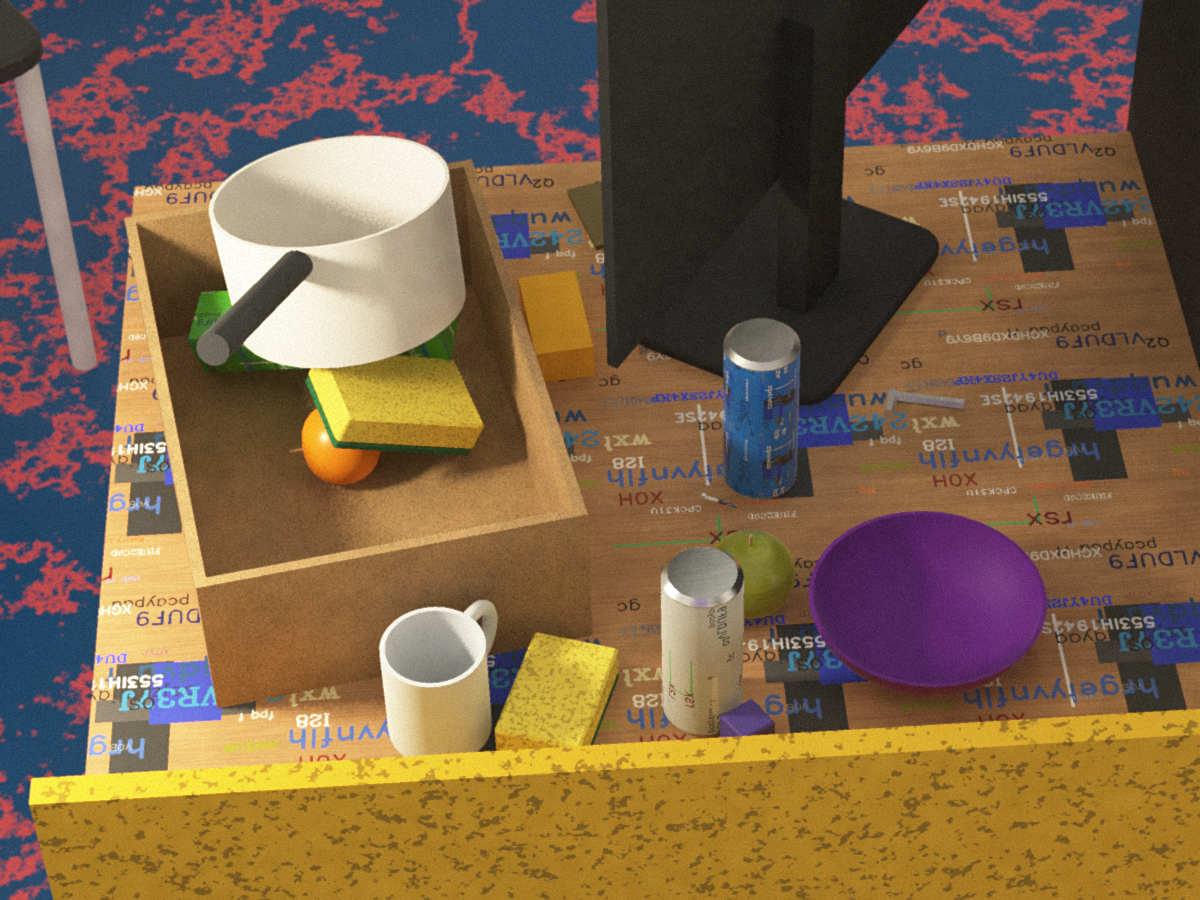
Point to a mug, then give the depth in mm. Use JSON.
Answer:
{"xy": [438, 679], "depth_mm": 2021}

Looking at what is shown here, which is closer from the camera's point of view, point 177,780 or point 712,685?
point 177,780

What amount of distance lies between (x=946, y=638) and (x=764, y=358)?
0.747 ft

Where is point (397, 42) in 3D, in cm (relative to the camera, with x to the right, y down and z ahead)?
(-26.2, -52.7, 387.8)

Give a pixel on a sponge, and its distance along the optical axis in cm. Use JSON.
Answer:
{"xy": [397, 406], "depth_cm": 210.9}

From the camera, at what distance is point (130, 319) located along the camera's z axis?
7.549ft

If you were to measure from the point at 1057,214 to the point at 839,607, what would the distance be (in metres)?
0.470

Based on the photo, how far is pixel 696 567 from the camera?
1.920m

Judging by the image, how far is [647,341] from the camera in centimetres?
225.6

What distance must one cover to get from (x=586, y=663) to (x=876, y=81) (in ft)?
6.321

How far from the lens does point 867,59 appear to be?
7.447 feet

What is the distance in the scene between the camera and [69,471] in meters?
3.337

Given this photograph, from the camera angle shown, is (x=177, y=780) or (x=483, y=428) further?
(x=483, y=428)

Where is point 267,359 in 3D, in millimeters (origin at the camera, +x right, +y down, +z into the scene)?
(-233, -63, 2100)

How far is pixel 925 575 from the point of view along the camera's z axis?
207.8cm

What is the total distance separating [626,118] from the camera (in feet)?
6.311

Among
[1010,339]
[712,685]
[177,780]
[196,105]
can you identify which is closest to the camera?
[177,780]

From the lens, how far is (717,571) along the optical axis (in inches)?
75.47

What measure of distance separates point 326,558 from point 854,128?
1903 millimetres
